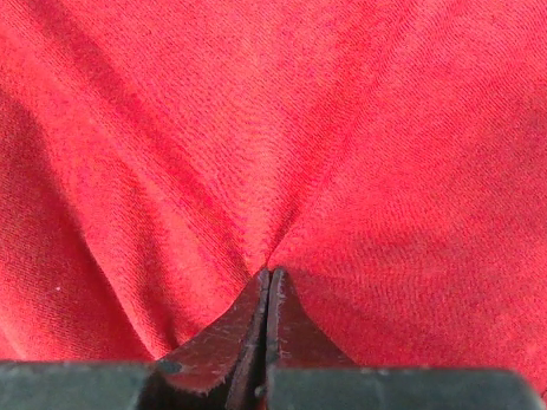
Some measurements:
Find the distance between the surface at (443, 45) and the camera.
roughly 11.8 centimetres
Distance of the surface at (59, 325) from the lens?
roughly 14.7 centimetres
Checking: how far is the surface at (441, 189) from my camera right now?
roughly 12.3 centimetres
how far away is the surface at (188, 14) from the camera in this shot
roughly 12.6 centimetres
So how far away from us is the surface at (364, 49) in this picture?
roughly 12.1 centimetres
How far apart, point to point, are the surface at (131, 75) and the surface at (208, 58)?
roughly 2.2 centimetres
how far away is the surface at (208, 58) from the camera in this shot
roughly 12.6 centimetres
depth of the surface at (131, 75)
roughly 13.0 centimetres
